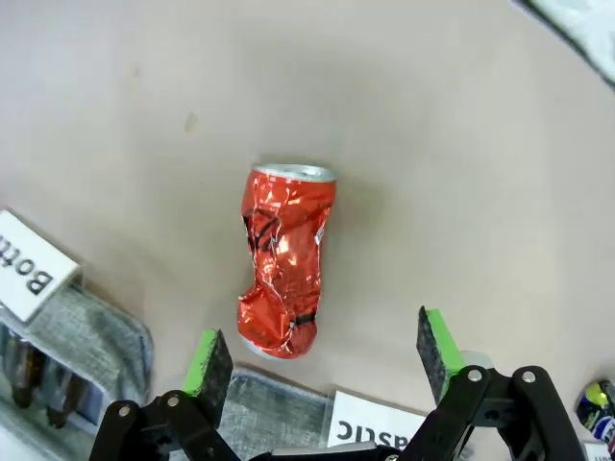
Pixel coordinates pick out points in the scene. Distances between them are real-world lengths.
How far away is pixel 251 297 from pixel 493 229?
17.8cm

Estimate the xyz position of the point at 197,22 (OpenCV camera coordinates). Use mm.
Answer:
(-74, -143, 196)

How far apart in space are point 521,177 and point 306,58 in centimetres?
17.1

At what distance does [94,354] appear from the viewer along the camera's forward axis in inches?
8.34

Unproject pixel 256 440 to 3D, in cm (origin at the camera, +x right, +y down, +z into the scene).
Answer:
(-3.7, 14.4, 21.4)

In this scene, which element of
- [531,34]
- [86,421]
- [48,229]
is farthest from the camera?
[86,421]

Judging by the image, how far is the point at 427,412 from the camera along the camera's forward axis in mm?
285

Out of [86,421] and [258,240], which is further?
[86,421]

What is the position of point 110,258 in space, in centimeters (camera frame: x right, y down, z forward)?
(-16.1, 1.9, 25.1)

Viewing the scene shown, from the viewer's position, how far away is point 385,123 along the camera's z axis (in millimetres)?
213

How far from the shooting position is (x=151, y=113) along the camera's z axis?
8.50 inches

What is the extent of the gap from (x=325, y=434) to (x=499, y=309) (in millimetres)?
170

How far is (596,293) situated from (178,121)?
1.247ft

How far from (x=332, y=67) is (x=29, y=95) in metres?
0.254

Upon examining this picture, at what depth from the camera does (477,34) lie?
189mm

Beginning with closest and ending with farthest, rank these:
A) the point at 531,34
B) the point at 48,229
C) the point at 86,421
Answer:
the point at 531,34 → the point at 48,229 → the point at 86,421

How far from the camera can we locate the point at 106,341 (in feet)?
0.747

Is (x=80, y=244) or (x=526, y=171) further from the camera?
(x=80, y=244)

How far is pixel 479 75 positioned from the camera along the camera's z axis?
0.650 ft

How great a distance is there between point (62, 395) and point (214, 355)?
0.251 m

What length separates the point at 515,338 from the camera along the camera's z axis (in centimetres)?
25.7

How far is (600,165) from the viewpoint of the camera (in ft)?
0.682

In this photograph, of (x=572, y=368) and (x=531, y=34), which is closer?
(x=531, y=34)
